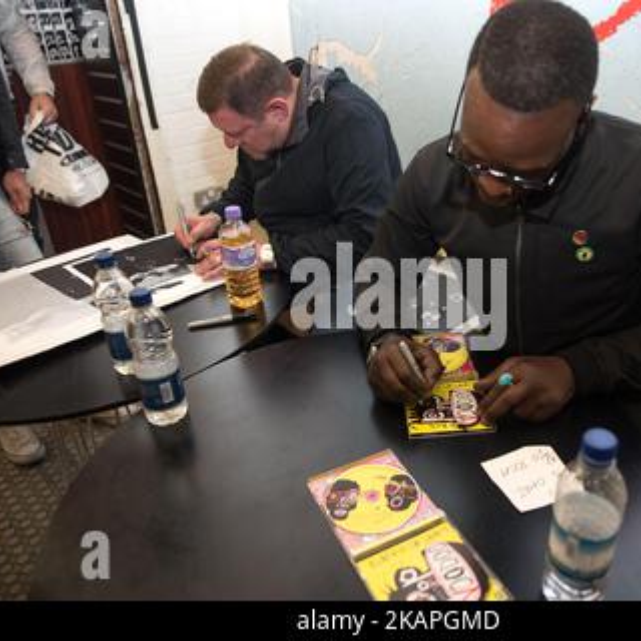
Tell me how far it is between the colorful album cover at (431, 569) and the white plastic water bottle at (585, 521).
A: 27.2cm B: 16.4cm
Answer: B
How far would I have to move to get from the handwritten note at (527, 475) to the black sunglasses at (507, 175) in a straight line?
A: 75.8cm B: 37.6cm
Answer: B
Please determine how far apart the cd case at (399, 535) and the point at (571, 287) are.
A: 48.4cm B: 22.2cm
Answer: A
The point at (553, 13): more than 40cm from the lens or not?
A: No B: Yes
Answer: B
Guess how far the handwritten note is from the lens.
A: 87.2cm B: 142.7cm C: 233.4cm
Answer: A
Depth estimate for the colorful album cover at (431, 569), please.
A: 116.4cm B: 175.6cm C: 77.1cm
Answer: C
